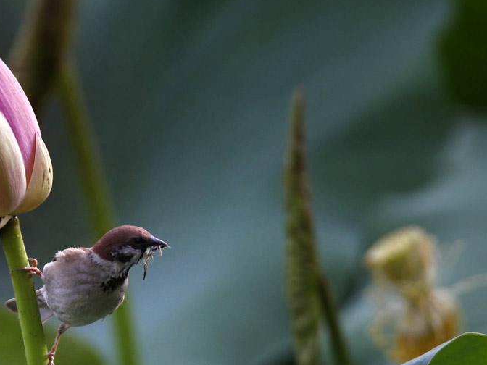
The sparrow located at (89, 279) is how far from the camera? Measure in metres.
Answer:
0.550 metres.
